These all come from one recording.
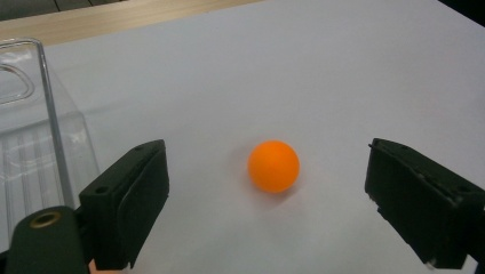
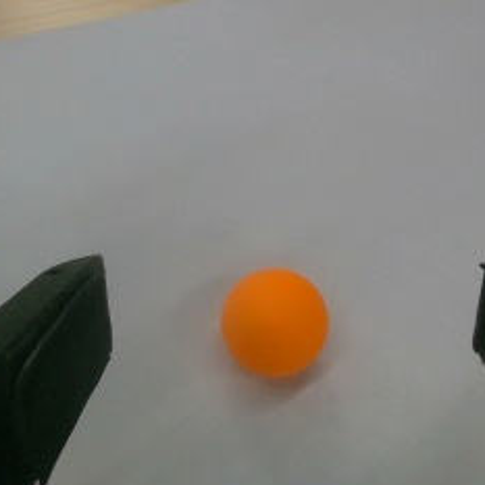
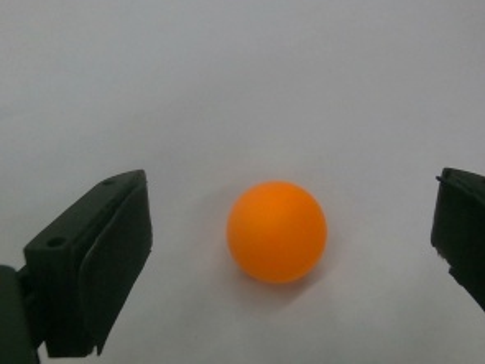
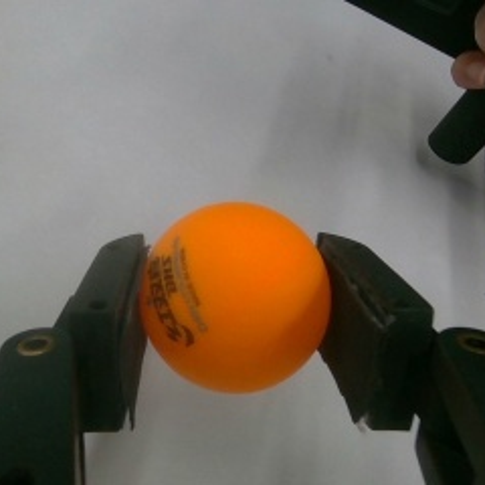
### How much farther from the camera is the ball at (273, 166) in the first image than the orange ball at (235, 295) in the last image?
11.0 cm

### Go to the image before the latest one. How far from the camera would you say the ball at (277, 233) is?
13.0 cm

